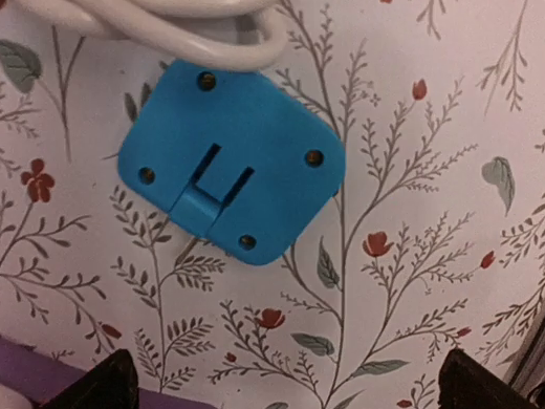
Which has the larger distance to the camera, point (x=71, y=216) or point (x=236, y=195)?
Point (x=71, y=216).
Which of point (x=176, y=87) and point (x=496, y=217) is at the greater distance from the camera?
Point (x=496, y=217).
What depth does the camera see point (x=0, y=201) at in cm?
13.2 cm.
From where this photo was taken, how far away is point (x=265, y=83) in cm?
9.9 cm.
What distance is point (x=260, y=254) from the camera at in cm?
12.1 cm.
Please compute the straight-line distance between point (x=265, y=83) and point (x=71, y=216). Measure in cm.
9.8 cm.
